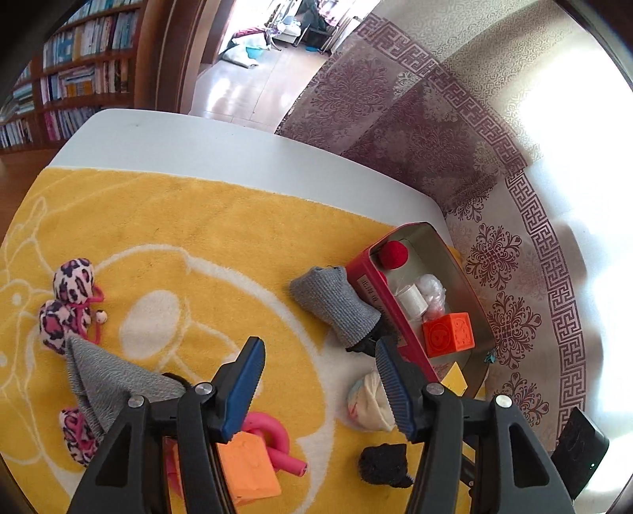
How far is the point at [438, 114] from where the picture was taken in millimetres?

355

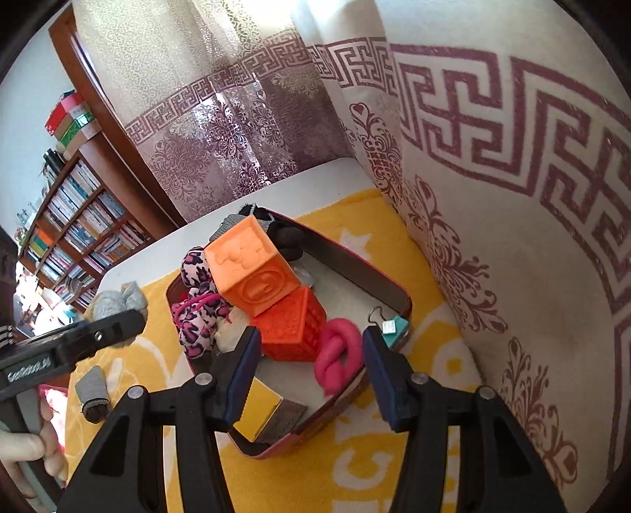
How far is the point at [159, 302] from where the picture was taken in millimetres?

358

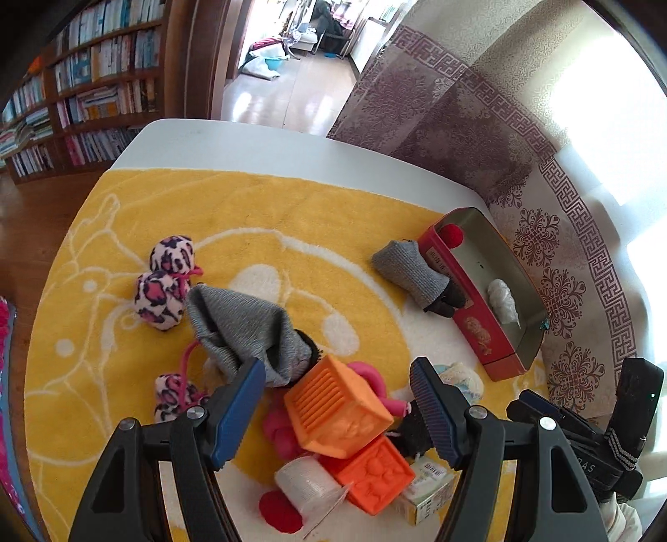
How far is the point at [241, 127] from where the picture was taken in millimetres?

370

